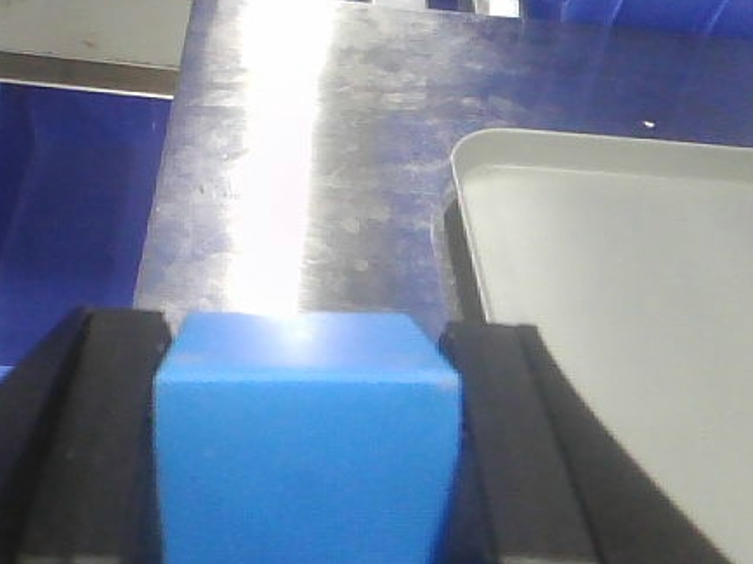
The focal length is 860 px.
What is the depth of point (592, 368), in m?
0.332
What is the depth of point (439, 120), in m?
0.457
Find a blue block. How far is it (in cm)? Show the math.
Location: (307, 481)
Edge pixels: (156, 479), (453, 481)
Span in the image = sqrt((453 - 156)**2 + (481 - 479)**2) = 297 px
Actual span ~ 3.2 cm
Distance = focal length * actual span / span in the image = 860 * 3.2 / 297 = 9.3 cm
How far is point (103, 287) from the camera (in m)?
1.070
